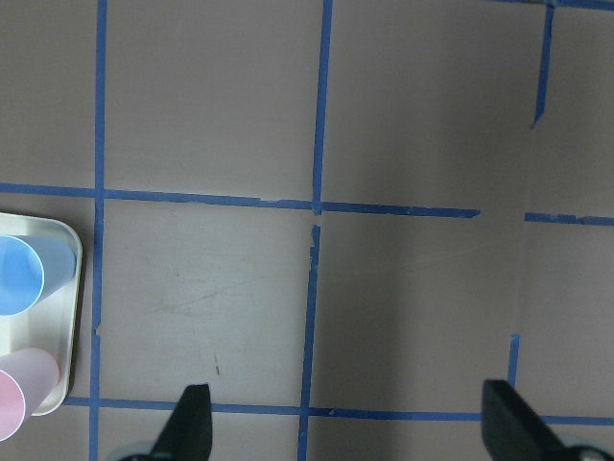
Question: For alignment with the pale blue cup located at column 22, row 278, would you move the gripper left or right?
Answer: left

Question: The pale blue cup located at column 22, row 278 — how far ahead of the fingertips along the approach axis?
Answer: 0.312 m

